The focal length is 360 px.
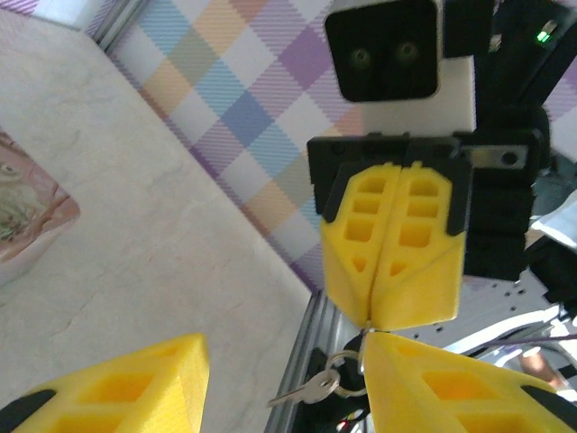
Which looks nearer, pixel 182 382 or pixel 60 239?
pixel 182 382

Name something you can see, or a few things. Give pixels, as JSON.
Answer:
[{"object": "key", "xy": [306, 391]}]

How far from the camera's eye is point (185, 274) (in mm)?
486

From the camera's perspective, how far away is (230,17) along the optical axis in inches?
28.32

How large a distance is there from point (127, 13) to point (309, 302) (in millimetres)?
708

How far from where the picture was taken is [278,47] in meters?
0.713

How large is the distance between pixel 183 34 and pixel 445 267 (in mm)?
803

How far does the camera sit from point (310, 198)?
777mm

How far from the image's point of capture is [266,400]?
448mm

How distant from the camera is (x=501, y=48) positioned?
19.4cm

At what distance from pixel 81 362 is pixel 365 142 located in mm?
307

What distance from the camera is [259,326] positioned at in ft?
1.766

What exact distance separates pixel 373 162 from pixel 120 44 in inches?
32.92

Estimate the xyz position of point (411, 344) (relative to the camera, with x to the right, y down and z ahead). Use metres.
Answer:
(0.030, 0.029, 0.081)

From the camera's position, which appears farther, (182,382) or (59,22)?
(59,22)

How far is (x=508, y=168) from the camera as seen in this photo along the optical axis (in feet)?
0.492

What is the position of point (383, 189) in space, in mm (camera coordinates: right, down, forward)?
(39, -11, 138)

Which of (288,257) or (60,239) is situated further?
(288,257)
